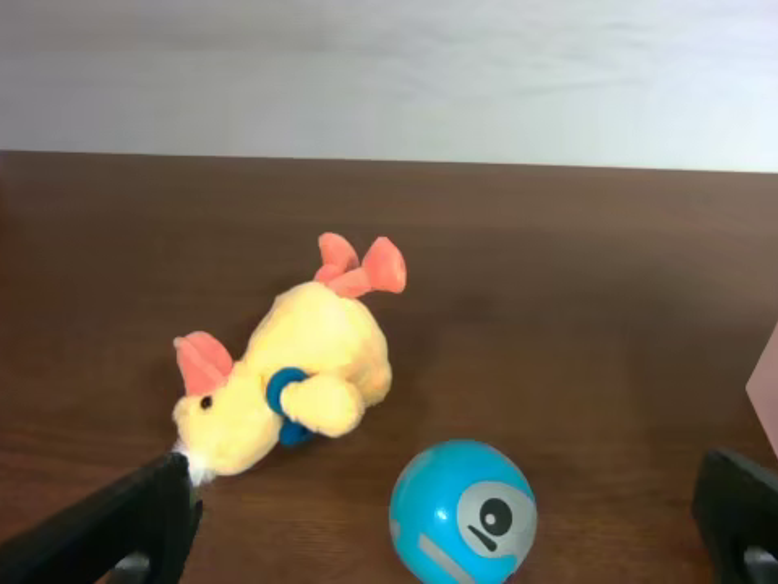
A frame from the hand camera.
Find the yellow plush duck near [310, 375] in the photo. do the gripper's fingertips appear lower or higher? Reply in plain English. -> The gripper's fingertips are lower in the photo.
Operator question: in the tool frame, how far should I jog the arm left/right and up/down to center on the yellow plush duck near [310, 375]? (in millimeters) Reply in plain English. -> Go 69 millimetres to the left and 78 millimetres down.
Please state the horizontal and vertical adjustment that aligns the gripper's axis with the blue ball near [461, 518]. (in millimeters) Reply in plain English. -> The sideways and vertical offset from the gripper's axis to the blue ball near [461, 518] is 4 millimetres to the right and 81 millimetres down.
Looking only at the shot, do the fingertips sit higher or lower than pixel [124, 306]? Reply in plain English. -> The fingertips are lower in the shot.
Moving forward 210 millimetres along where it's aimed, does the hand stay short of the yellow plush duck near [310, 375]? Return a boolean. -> False
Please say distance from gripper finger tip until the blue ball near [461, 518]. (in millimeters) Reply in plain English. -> 102 millimetres, roughly.
